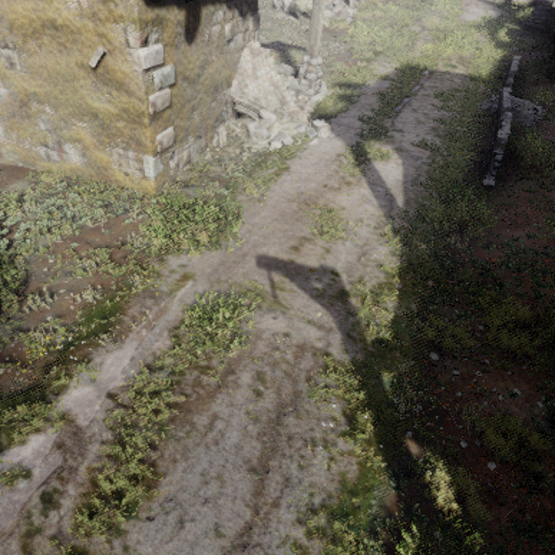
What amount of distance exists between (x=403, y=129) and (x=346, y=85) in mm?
3576

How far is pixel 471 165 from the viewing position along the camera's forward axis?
1209 cm

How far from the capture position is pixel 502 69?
1780 cm

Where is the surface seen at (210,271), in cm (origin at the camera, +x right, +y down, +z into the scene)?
(-122, -11, 826)

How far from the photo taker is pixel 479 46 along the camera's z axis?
19.1m

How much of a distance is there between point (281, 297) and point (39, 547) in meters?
4.73

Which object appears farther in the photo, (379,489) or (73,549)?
(379,489)

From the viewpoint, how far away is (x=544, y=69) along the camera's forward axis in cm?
1766

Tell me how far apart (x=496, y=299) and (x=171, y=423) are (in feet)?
19.7

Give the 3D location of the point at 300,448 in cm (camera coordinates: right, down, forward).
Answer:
(28, 214, 578)

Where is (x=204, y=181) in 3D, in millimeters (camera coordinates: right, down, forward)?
(-1742, -2286, 10839)

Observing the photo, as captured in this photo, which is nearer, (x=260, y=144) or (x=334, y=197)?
(x=334, y=197)

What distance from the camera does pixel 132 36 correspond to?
8331mm

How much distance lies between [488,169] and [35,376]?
1076 centimetres

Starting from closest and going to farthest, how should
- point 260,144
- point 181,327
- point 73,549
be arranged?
point 73,549, point 181,327, point 260,144

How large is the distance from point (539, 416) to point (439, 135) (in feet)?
29.0

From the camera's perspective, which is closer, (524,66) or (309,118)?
(309,118)

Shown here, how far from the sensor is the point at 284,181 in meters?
10.8

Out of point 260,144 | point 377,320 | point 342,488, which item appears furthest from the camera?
point 260,144

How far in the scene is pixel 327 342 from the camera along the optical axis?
282 inches

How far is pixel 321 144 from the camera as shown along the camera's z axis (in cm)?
1225

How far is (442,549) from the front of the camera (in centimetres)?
480

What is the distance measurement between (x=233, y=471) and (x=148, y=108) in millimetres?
7074
